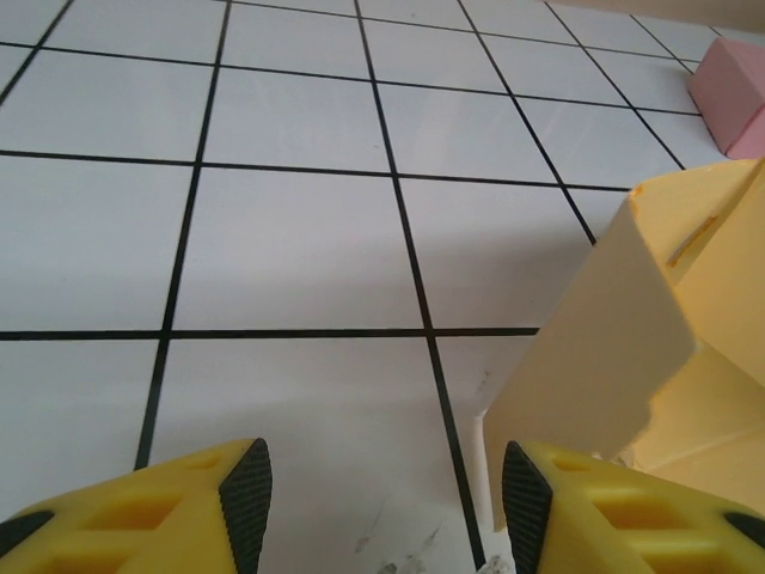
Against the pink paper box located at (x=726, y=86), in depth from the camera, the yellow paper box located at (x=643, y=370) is closer.
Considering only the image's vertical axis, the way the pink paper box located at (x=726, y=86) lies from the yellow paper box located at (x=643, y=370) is up.
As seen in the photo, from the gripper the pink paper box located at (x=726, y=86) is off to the right.
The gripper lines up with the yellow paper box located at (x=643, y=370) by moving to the right.
